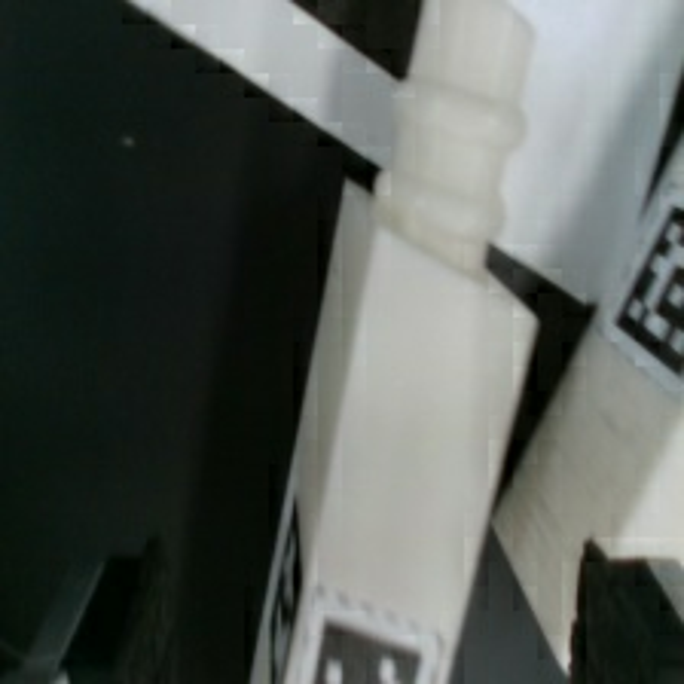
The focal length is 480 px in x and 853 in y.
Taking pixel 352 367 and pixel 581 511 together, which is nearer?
pixel 352 367

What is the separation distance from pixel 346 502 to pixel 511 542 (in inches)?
2.12

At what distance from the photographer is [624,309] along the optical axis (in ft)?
0.373

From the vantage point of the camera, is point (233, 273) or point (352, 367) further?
point (233, 273)

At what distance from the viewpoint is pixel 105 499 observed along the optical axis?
10.9cm

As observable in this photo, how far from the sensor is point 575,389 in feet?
0.385

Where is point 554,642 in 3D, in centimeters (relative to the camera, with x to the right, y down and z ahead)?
(4.3, 3.6, 10.0)

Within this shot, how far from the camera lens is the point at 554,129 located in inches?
4.38

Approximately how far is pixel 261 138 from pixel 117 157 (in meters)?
0.029

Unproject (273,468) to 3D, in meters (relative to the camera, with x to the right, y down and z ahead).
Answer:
(-0.018, 0.018, 0.115)

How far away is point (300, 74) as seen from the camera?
0.329 ft

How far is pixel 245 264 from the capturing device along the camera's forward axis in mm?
105

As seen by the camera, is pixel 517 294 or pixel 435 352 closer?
pixel 435 352

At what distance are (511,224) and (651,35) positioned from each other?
0.132 feet

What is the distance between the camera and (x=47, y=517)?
0.108 m

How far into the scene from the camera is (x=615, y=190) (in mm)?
116

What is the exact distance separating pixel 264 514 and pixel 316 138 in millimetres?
51

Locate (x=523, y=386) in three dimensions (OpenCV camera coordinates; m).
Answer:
(0.045, 0.007, 0.122)

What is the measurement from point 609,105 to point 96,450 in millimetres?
125

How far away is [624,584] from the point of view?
0.240ft

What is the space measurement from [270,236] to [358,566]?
44 mm
